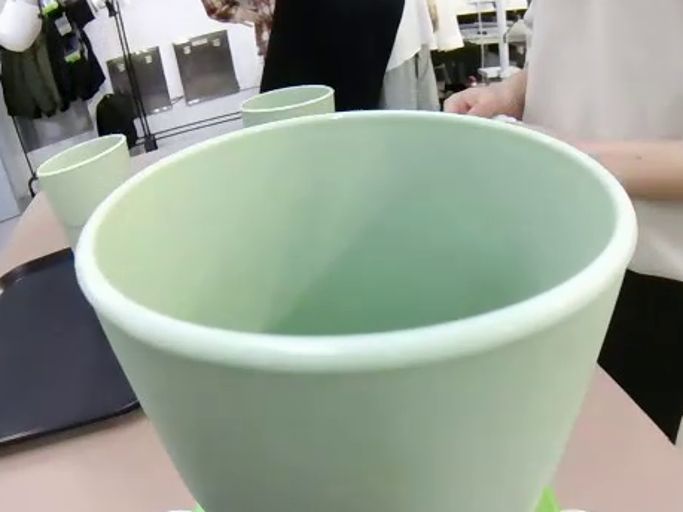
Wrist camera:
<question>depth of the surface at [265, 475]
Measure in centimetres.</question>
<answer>6.3 centimetres.</answer>
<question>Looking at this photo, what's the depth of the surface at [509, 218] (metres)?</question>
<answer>0.105 metres.</answer>
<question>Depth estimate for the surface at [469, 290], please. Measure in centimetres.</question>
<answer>11.8 centimetres.</answer>
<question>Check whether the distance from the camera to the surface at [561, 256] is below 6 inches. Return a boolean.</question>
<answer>True</answer>
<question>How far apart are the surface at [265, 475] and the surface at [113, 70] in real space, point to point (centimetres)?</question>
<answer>431.7 centimetres.</answer>
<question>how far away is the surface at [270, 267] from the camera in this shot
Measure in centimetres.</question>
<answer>12.1 centimetres.</answer>
